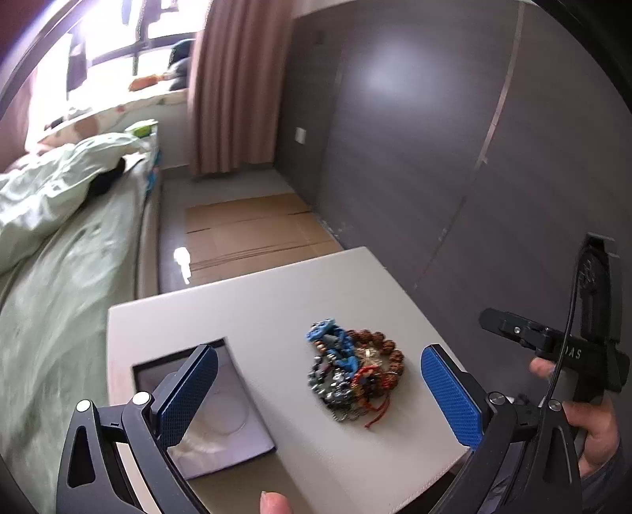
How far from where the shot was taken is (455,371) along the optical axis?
0.078 meters

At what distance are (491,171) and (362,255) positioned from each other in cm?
41.5

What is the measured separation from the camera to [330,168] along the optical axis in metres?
1.068

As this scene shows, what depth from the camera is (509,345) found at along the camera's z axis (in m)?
0.488

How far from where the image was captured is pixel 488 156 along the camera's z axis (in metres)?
0.438

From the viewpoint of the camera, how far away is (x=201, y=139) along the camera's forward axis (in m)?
1.218

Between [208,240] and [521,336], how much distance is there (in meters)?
1.141

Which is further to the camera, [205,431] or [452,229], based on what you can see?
[452,229]

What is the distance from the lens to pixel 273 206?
1.305m

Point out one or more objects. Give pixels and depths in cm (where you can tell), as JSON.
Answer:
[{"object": "green quilt", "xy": [59, 245]}, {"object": "grey wall", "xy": [435, 158], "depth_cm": 58.4}, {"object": "white table", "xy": [277, 301], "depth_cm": 32.1}, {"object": "open box", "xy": [209, 399]}]

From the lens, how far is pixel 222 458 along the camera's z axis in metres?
0.160

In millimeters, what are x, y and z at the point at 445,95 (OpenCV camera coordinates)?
(356, -498, 468)

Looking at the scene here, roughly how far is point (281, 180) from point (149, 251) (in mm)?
1103

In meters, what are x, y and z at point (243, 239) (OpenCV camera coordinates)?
(-0.343, -0.163, 1.075)

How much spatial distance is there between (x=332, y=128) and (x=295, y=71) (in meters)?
0.591

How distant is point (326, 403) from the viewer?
23.3cm

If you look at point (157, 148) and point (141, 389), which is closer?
point (141, 389)

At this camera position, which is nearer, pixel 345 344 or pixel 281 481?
pixel 281 481
